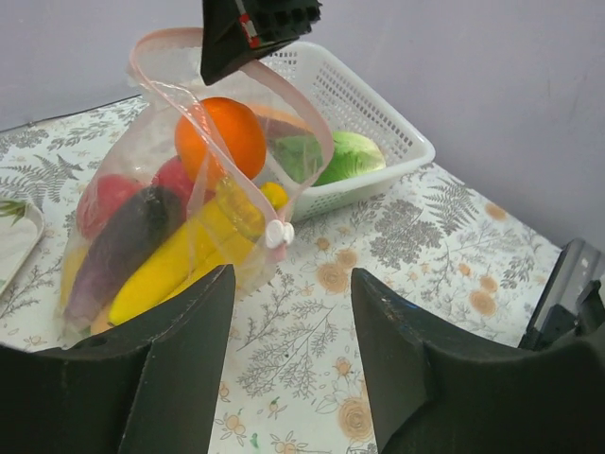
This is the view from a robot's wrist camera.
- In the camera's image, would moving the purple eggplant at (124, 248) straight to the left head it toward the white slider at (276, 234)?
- No
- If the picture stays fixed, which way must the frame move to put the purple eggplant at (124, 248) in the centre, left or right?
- Left
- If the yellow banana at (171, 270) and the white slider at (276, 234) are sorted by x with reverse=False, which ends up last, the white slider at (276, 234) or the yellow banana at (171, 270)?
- The white slider
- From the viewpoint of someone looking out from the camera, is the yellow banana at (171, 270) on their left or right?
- Left
